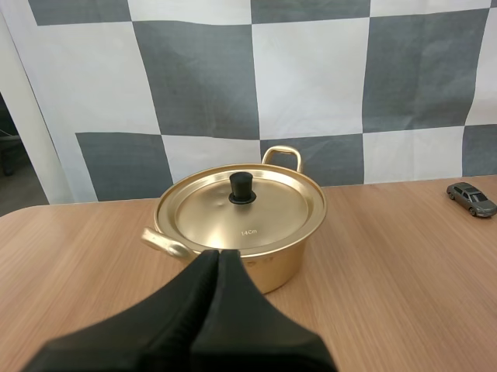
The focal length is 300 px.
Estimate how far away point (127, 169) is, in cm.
51.7
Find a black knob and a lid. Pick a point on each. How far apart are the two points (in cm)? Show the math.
Black knob: at (241, 180), depth ~ 29.4 cm
Lid: at (256, 209), depth ~ 29.0 cm
Gap across the image ~ 3.2 cm
Depth gap = 29.4 - 29.0 = 0.4 cm
Total distance = sqrt(gap across the image**2 + depth gap**2) = sqrt(3.2**2 + 0.4**2) = 3.2 cm
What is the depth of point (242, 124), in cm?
44.0
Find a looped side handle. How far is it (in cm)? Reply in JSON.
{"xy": [276, 149], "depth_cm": 37.7}
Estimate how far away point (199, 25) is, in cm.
40.1
